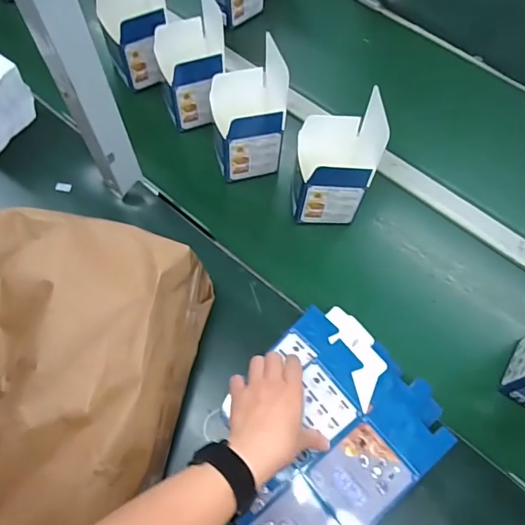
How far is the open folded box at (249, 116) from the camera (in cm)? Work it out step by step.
Edges: (267, 32), (230, 182)
True size ≈ 21.2 cm
Apparent size = √((267 - 230)² + (182 - 32)²) = 154 px
Focal length ≈ 470 px
Depth = focal length · true size / apparent size = 470 · 21.2 / 154 = 64.7 cm
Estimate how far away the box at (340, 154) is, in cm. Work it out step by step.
Edges: (376, 85), (297, 222)
True size ≈ 20.3 cm
Apparent size = √((376 - 297)² + (222 - 85)²) = 158 px
Depth = focal length · true size / apparent size = 470 · 20.3 / 158 = 60.4 cm
